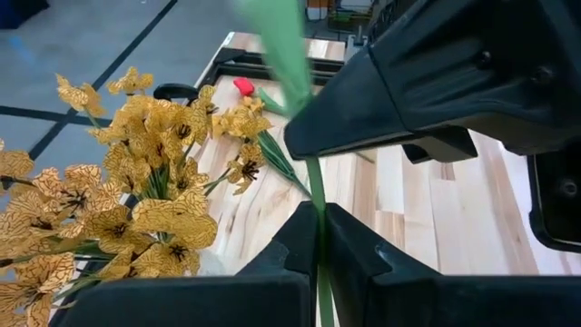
> Let me know whether point [236, 251] is farther from the camera than 20cm.
Yes.
> Quick one: depth of point [343, 202]? Use a full sentence.
Point [343, 202] has a depth from the camera of 46.8cm.
> camera to point [453, 203] longer than camera to point [524, 109]?
Yes.
> Based on this photo, what's the distance between point [215, 28] and point [236, 251]? Use a full sentence.
The distance from point [215, 28] to point [236, 251] is 253.5cm.
> What depth does the camera see point [496, 128] at? Use a full sentence.
Along the camera's viewing axis, point [496, 128] is 9.0cm out.
> I'd like to know the distance between point [524, 109] and point [354, 257]. Use a full sentence.
The real-world distance between point [524, 109] and point [354, 257] is approximately 6.4cm.
> Order point [354, 257] and point [215, 28] by distance to the camera: which is closest? Use a full sentence.
Out of point [354, 257] and point [215, 28], closest to the camera is point [354, 257].
> how far apart point [453, 203] and point [343, 202]
Use a full sentence.
Taking depth into account, point [453, 203] and point [343, 202] are 17.4cm apart.
